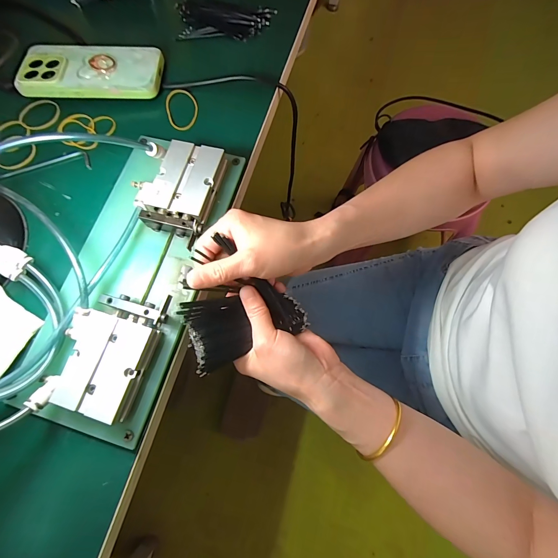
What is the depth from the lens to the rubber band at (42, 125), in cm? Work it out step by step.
Opposite edges: (18, 115), (59, 115)
Real size parallel to the image plane ~ 4.8 cm
Size in the image = 59 - 18 = 41 px
Focal length ~ 300 px
Depth = focal length * real size / size in the image = 300 * 4.8 / 41 = 35.1 cm
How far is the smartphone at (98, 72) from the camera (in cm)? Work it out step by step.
Opposite edges: (17, 71), (162, 74)
Real size parallel to the image plane ~ 16.6 cm
Size in the image = sqrt((162 - 17)**2 + (74 - 71)**2) = 145 px
Depth = focal length * real size / size in the image = 300 * 16.6 / 145 = 34.3 cm
